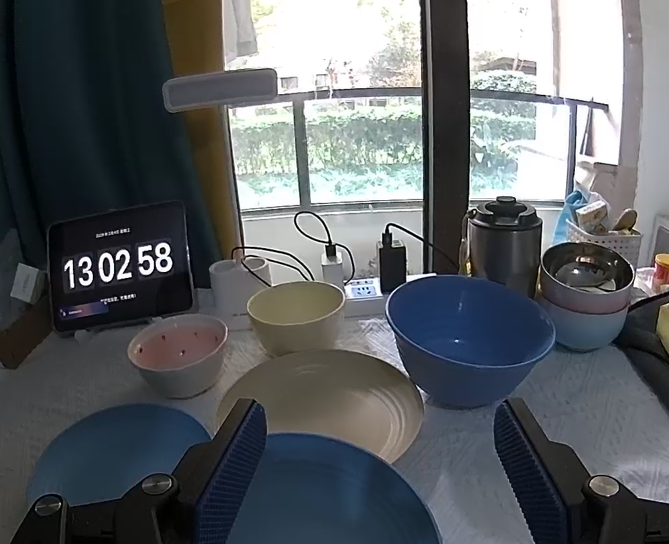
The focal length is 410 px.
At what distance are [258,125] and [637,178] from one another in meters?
2.146

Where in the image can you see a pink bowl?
[180,355]

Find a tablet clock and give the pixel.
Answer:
(120,265)

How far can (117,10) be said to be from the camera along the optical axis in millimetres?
465

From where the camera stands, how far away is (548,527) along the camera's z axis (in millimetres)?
65

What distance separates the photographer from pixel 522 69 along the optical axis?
190.0 centimetres

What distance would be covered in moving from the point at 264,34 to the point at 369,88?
623 mm

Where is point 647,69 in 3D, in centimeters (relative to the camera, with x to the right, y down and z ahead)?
(170.0, -118.7, 157.6)

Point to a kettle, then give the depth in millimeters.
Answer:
(505,249), 422 millimeters

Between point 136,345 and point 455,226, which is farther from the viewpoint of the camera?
point 455,226

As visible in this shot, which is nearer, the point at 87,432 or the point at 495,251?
the point at 87,432

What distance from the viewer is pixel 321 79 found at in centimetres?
192.8

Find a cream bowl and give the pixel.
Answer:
[295,319]

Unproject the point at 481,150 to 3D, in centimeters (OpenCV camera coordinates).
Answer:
(78.6, -67.7, 206.5)

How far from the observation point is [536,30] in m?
1.784

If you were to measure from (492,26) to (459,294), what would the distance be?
2.065m

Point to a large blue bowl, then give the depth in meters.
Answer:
[471,338], 0.437 meters

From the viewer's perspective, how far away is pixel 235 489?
89mm

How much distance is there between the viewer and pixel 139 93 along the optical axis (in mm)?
522

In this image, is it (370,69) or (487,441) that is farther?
(370,69)

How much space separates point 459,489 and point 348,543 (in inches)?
4.07

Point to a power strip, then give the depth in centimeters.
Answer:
(364, 292), 59.0 centimeters

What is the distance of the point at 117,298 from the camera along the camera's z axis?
567mm
